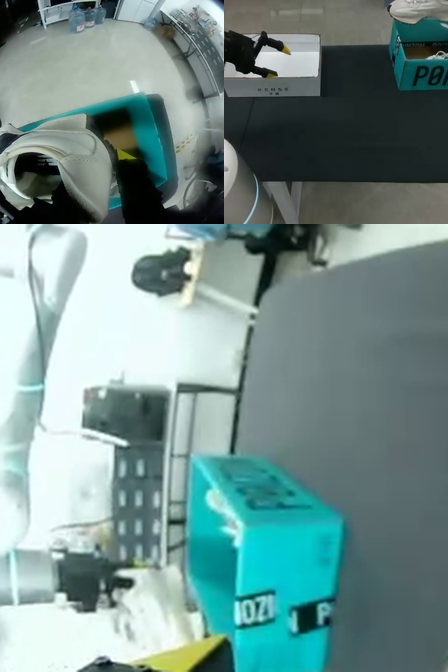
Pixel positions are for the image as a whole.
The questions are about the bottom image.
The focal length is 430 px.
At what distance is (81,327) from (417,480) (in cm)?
311.3

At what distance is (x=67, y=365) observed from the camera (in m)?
3.113

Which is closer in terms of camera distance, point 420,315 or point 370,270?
point 420,315

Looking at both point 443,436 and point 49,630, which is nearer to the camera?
point 443,436

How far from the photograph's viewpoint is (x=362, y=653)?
53.0 centimetres

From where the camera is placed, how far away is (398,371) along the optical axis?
1.607 ft

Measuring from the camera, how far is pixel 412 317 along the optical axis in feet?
1.536

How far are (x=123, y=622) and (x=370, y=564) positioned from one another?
3.574 m

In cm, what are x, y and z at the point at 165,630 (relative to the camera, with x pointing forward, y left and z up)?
(62.2, 10.8, -27.4)

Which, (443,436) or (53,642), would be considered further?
(53,642)

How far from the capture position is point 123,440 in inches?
112.99

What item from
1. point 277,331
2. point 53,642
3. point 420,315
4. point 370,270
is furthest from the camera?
point 53,642

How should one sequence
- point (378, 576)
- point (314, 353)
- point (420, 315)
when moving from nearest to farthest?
1. point (420, 315)
2. point (378, 576)
3. point (314, 353)

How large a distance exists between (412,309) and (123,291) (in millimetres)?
2991

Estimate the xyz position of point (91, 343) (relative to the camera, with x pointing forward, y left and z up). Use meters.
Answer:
(3.114, 1.070, 0.781)

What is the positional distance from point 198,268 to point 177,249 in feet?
1.773

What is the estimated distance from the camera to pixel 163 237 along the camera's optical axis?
297.7 centimetres

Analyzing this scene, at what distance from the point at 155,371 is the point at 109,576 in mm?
2669

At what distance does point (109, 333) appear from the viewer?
123.03 inches

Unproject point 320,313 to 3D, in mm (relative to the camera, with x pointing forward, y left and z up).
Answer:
(729, -161, 244)

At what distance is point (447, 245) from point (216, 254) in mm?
3038

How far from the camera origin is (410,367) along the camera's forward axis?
0.467 metres

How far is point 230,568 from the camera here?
995mm
